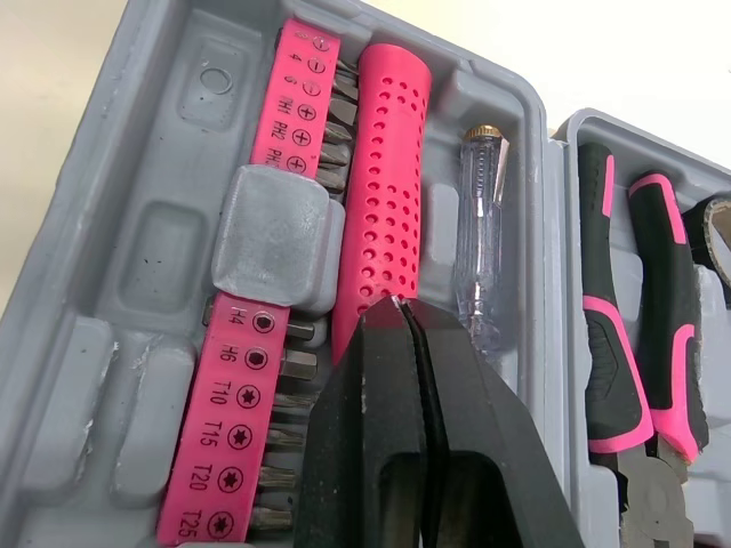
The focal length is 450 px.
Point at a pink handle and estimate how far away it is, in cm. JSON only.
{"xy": [383, 171], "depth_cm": 11.3}
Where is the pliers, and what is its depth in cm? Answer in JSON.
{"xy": [665, 297], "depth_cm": 14.7}
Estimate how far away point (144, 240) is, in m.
0.10
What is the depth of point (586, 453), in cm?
11.7
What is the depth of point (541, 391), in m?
0.11
